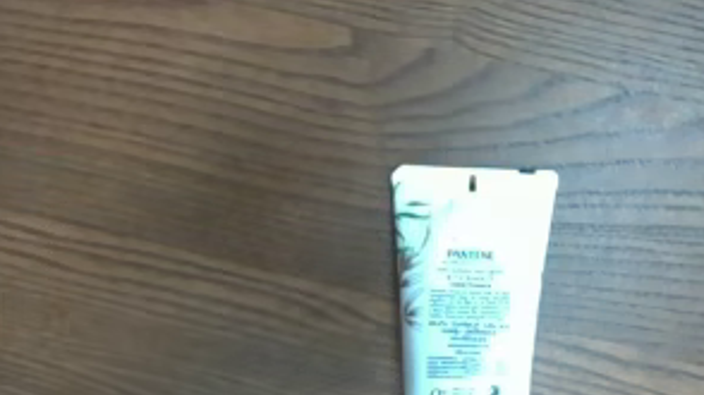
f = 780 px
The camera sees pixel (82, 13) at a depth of 16 inches.
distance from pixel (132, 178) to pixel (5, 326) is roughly 4 inches
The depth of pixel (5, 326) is 16 inches.
